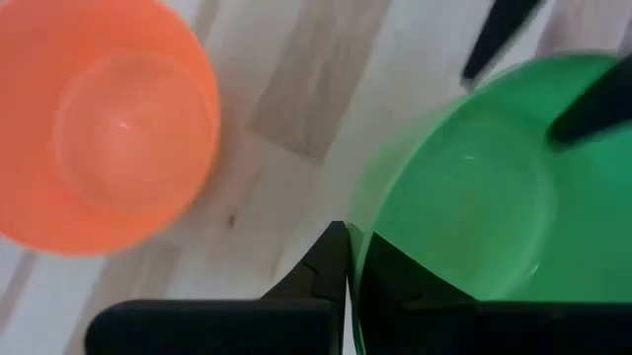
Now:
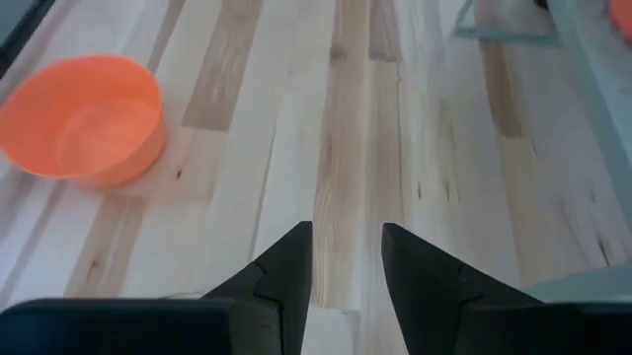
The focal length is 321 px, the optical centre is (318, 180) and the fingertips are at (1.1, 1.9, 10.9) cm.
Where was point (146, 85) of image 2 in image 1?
[189, 47]
